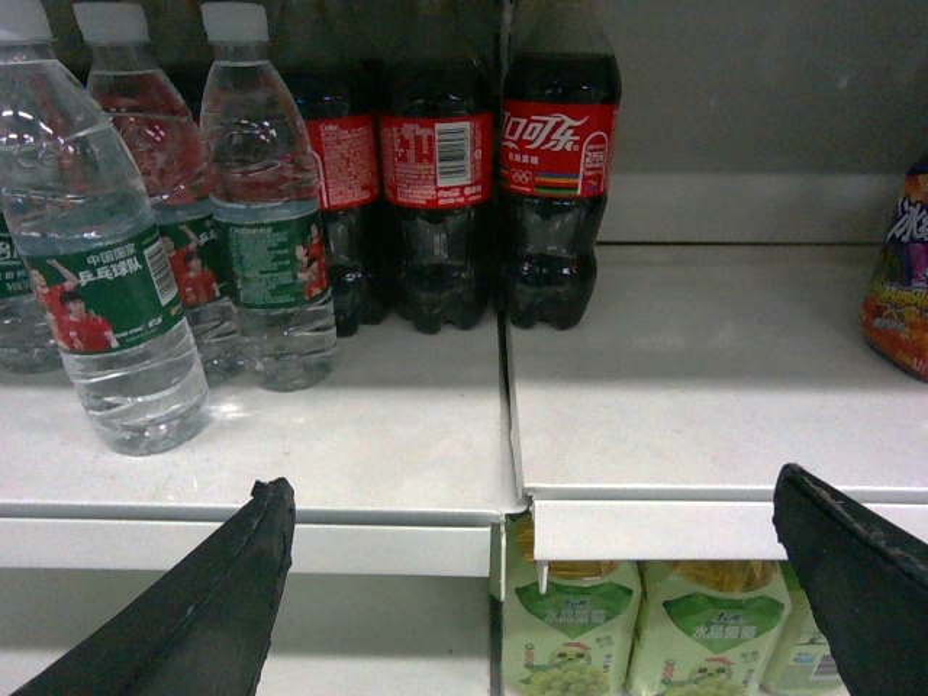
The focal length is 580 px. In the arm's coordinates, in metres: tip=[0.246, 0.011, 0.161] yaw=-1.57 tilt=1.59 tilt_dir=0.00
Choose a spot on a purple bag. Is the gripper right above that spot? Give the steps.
Purple bag: at (902, 277)
Going straight down, the gripper lands: below the picture
Gap right in the picture ≈ 0.268 m
Gap up in the picture ≈ 0.286 m
Picture right, in the arm's axes = (cos(yaw), sin(yaw)) = (cos(-1.57), sin(-1.57)) = (0.001, -1.000)
Picture up, in the arm's axes = (-sin(yaw), cos(yaw)) = (1.000, 0.001)
Move = gap right · picture right + gap up · picture up = 0.268 · (0.001, -1.000) + 0.286 · (1.000, 0.001) = (0.286, -0.268) m
Goal = tip + move = (0.246, 0.011) + (0.286, -0.268) = (0.532, -0.257) m
Distance to move = √(0.286² + (-0.268)²) = 0.392 m
Lined up (within 0.02 m)? 0.392 ≥ 0.02, so no
